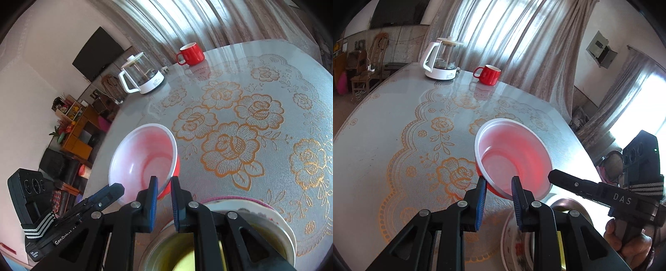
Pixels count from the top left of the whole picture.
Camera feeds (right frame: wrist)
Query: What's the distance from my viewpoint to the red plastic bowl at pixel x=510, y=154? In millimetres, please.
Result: 206mm
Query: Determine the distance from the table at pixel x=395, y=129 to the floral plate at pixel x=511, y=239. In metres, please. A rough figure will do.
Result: 0.29m
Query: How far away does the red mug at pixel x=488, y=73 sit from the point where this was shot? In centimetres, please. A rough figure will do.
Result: 50cm
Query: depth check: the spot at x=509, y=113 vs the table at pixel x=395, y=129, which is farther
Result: the spot at x=509, y=113
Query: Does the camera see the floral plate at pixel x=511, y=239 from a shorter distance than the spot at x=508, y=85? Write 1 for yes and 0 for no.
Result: 1
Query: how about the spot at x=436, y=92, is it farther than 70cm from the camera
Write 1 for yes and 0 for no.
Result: 0
